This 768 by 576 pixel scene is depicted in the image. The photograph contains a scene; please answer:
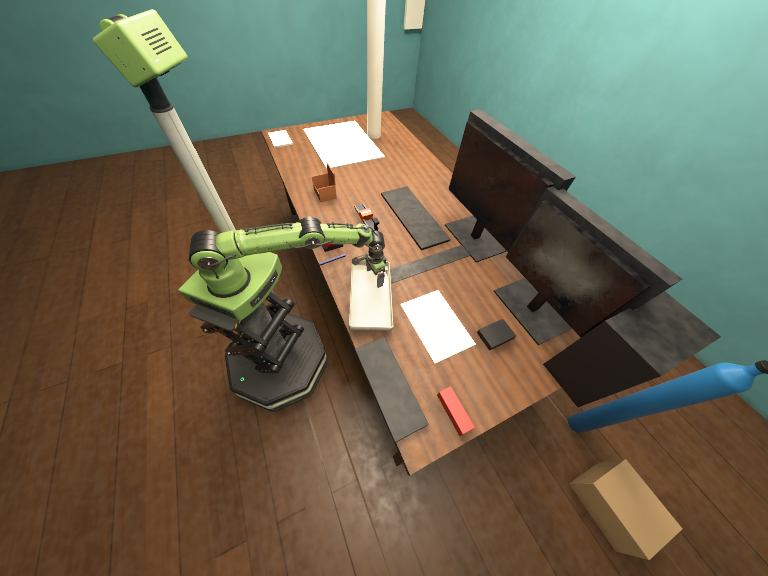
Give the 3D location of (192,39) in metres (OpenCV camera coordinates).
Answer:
(-1.849, -2.399, 2.691)

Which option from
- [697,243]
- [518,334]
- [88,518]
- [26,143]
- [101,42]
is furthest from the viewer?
[26,143]

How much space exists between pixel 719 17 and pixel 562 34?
921mm

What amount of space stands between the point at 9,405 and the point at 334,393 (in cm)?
184.7

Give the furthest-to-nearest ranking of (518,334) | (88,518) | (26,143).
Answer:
(26,143) → (88,518) → (518,334)

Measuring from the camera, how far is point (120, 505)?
4.493 feet

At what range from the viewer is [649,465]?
158.1cm

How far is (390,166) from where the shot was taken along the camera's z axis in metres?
1.889

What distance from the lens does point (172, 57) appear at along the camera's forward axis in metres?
0.627

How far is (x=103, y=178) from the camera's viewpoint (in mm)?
2833

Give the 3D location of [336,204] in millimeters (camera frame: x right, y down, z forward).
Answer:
(-278, -488, 1631)

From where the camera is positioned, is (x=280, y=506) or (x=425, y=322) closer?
(x=425, y=322)

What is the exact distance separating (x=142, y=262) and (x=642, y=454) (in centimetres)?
368.1

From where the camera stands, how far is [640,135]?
187.3cm

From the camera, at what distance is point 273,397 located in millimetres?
1463

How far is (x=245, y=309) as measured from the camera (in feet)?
3.303

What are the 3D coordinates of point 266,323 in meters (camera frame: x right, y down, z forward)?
(-0.550, 0.166, 1.305)

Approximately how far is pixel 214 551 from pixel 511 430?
1626mm

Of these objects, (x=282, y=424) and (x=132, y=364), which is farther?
(x=132, y=364)

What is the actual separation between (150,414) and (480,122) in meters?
2.310

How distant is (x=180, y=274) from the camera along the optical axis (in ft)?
7.183

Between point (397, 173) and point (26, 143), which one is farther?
point (26, 143)

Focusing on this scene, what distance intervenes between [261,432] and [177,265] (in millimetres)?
1536
